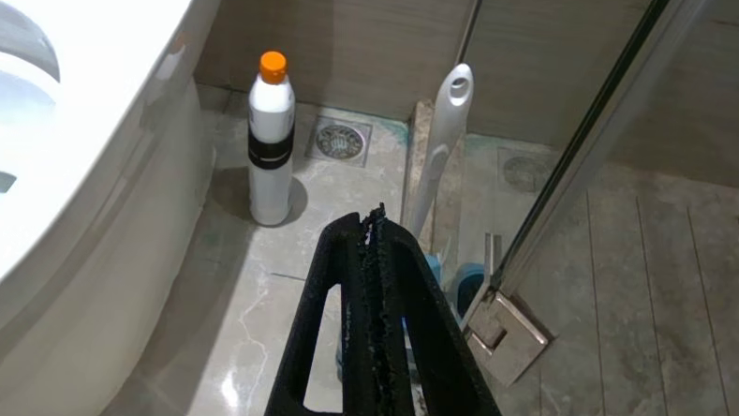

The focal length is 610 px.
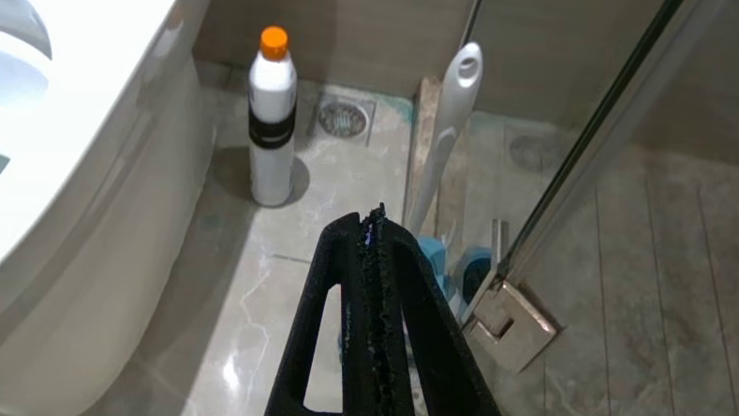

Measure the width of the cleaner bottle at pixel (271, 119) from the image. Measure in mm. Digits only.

59

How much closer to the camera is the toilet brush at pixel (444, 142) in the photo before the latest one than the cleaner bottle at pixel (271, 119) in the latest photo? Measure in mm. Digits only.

276

